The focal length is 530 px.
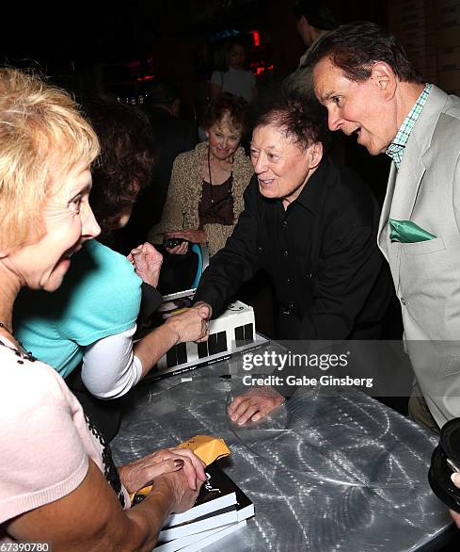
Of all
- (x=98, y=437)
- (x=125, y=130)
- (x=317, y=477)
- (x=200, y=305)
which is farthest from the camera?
(x=200, y=305)

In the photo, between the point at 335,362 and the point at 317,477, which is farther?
the point at 335,362

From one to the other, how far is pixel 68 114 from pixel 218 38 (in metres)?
8.22

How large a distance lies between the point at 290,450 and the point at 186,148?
2.85 metres

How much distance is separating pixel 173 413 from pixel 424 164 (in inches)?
41.7

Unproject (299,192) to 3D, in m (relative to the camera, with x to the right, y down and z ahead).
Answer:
(0.29, -0.34, 2.17)

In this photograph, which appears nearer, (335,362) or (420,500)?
(420,500)

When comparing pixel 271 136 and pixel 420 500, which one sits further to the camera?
pixel 271 136

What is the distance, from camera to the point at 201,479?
3.87 feet

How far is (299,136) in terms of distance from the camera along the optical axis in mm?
2039

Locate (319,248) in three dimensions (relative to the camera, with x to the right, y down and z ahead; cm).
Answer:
(36, -11, 213)

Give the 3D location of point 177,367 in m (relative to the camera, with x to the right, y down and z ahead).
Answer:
(-0.18, 0.31, 1.79)

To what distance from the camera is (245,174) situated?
3.38m

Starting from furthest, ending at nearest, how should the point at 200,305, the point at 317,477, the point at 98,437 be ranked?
1. the point at 200,305
2. the point at 317,477
3. the point at 98,437

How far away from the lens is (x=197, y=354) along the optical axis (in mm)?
1831

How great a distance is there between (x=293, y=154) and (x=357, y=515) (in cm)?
133

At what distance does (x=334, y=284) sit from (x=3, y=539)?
1447 millimetres

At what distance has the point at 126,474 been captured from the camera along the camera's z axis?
4.14 feet

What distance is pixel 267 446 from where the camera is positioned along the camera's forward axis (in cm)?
144

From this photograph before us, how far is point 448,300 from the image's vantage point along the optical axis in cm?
152

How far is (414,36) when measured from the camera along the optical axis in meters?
4.49

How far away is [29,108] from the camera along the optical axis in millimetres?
849

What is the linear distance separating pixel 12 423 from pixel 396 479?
0.95 meters
